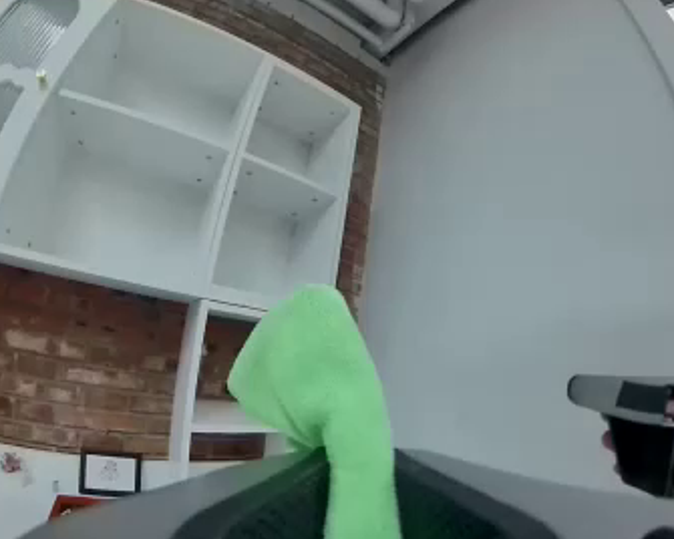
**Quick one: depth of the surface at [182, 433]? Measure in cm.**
51.8

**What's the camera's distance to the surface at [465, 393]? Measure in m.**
0.705

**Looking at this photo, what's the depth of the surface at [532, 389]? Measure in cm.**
57.5

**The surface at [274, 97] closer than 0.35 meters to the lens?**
no

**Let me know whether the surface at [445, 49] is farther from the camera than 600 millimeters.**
yes

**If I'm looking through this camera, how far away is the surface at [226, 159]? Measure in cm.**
65.3

